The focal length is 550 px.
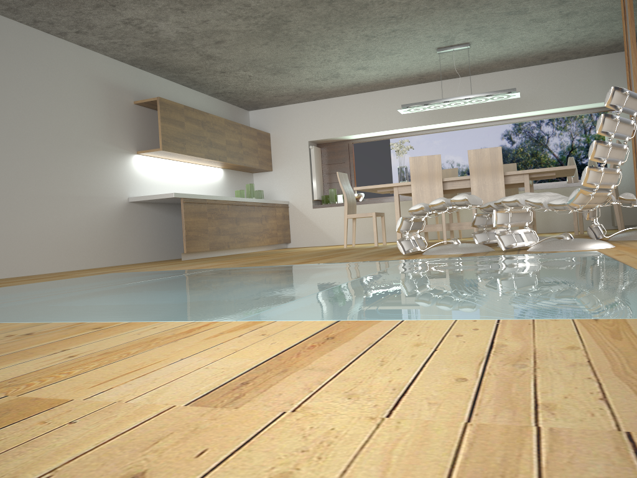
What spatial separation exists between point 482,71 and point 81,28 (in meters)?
5.50

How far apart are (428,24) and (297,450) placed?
6.20 metres

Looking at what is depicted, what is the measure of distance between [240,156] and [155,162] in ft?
5.45

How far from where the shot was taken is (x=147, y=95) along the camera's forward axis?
7097mm

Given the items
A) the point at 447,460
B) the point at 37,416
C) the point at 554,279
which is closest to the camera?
the point at 447,460

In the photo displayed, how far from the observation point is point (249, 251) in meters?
8.18

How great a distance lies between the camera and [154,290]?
2.61m

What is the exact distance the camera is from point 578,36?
688cm

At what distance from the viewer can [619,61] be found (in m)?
7.67

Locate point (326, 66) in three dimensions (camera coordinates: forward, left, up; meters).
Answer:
(7.44, -0.10, 2.10)

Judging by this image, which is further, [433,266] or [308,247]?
[308,247]

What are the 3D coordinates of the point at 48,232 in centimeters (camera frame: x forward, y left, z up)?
(549, 269, -10)

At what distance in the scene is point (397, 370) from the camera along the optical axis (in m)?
0.84

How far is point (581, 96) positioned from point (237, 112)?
5328mm

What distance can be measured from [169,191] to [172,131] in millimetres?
891

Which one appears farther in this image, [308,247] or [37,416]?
[308,247]

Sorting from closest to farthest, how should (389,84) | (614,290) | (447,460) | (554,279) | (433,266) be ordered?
(447,460) < (614,290) < (554,279) < (433,266) < (389,84)

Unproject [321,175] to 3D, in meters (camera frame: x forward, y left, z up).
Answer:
(9.57, -0.05, 0.81)

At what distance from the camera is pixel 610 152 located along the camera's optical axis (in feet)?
11.4

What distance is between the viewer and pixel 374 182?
30.7 feet

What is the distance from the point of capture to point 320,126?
9.26 metres

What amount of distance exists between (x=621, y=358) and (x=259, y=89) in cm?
798

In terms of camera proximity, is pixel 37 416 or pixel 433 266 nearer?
pixel 37 416
